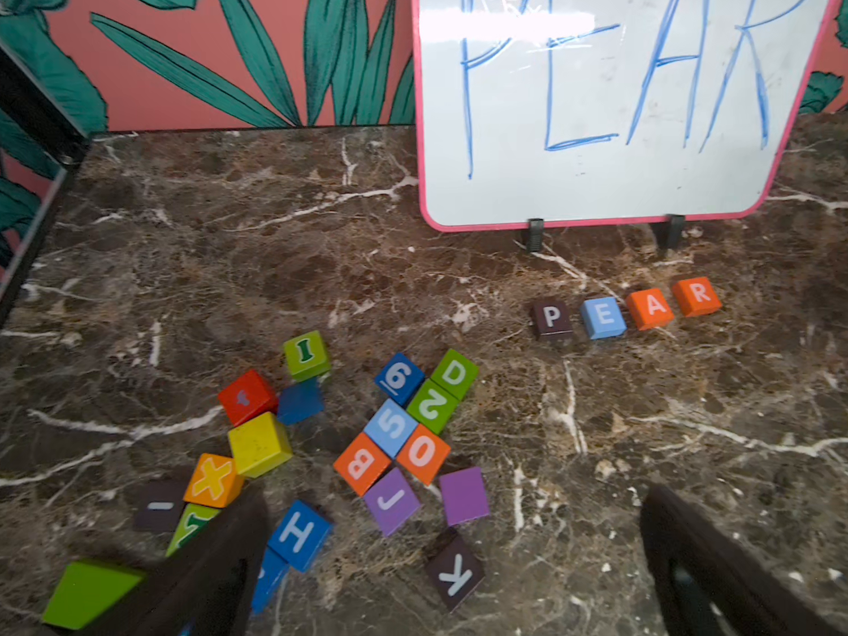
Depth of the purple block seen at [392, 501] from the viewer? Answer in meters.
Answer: 0.263 meters, roughly.
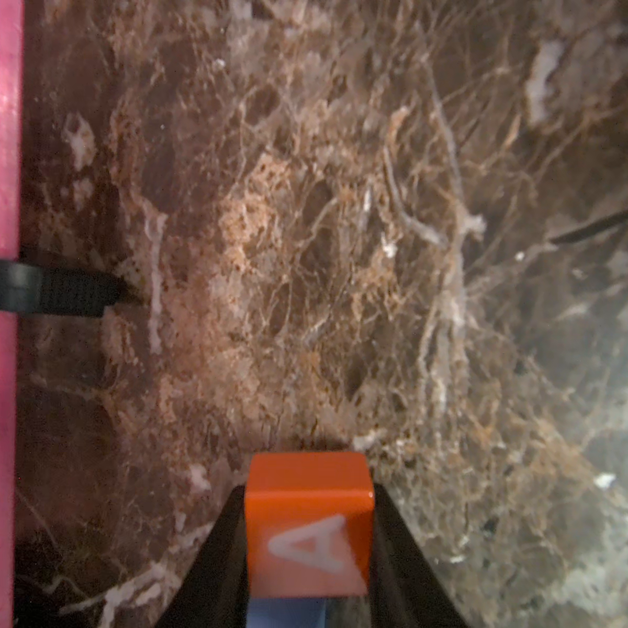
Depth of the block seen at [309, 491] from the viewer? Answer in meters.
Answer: 0.081 meters, roughly.
